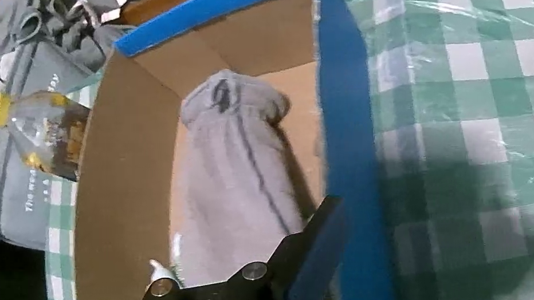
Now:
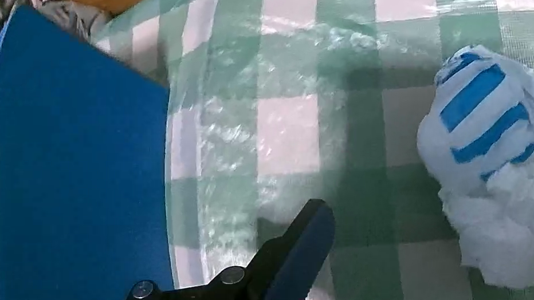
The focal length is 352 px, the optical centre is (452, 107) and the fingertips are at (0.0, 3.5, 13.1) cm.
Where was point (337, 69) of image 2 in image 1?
[489, 31]
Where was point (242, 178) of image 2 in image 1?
[445, 83]
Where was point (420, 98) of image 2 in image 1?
out of view
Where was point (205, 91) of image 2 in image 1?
[410, 39]
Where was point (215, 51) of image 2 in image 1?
[410, 19]
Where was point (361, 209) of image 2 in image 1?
[514, 97]
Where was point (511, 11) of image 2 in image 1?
out of view
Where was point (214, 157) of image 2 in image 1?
[423, 72]
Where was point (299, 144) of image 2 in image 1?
[475, 66]
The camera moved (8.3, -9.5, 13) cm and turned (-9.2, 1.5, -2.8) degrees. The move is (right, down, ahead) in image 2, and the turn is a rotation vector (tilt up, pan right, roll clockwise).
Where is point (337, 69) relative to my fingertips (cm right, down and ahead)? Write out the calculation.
Same point in image 1: (489, 31)
Lens distortion: small
With the camera's turn undone = (489, 31) rotated by (9.2, -1.5, 2.8) degrees = (487, -29)
Disparity in x = 487 - 337 = 150 px
Pixels from centre = 487 - 452 = 35 px
Depth = (focal length * move right - pixels from centre * move ahead) / disparity = (352 * 8.3 - 35 * 13) / 150 = (2921.6 - 455) / 150 = 2466.6 / 150 = 16.4 cm
Right of the camera: about -5.6 cm
Down from the camera: about -1.8 cm
From the fingertips = (right, down, depth) - fingertips = (-5.6, -1.8, 16.4) - (0.0, 3.5, 13.1) = (-5.6, -5.3, 3.3) cm
Between the fingers? no
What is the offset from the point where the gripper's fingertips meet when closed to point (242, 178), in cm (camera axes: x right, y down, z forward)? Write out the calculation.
Same point in image 1: (445, 83)
Lens distortion: too large to triangulate
Depth by eye: about 13.7 cm
Right of the camera: about -9.5 cm
Down from the camera: about 3.3 cm
From the fingertips = (right, down, depth) - fingertips = (-9.5, 3.3, 13.7) - (0.0, 3.5, 13.1) = (-9.5, -0.2, 0.6) cm
Between the fingers? no
